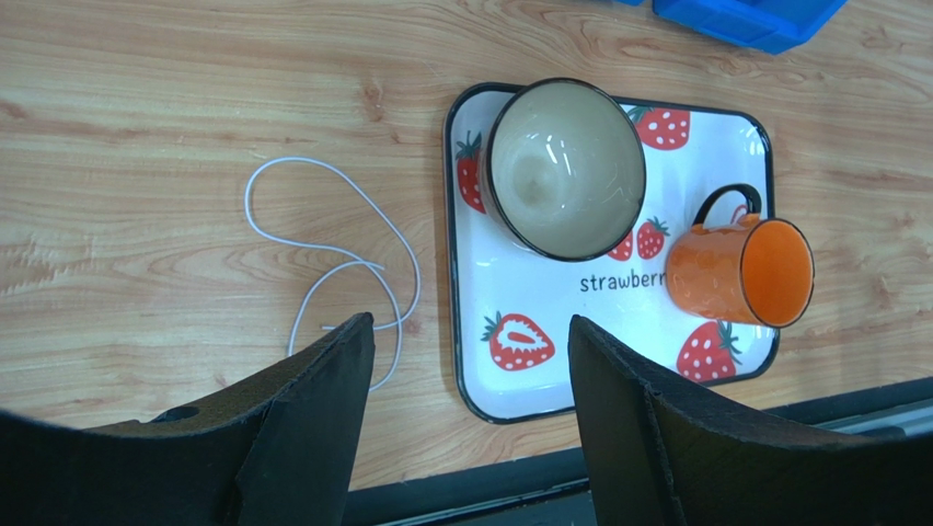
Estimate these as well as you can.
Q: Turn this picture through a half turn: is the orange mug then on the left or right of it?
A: left
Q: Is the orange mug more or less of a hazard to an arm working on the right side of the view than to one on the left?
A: more
